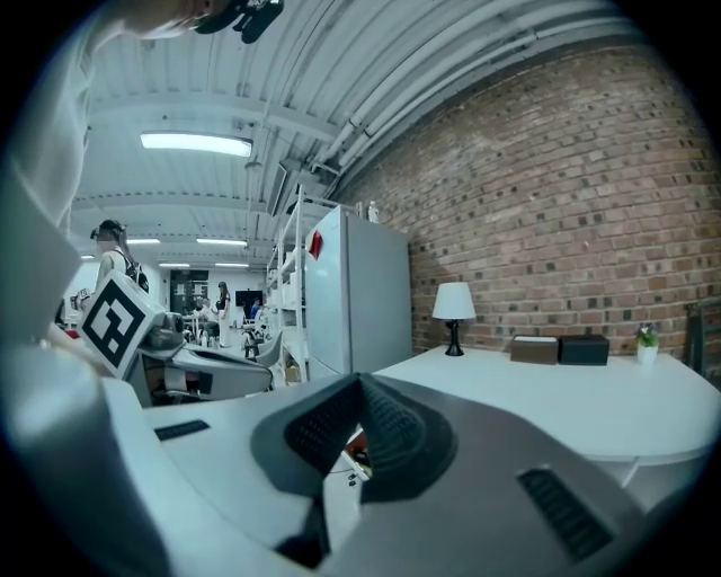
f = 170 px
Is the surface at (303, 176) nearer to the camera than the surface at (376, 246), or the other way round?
surface at (376, 246)
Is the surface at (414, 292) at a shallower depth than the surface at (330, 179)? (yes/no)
yes
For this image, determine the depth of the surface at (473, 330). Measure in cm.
83.3
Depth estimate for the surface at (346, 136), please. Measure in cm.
126.6
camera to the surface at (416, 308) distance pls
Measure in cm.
116.1
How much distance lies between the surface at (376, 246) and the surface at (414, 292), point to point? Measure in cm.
45.3
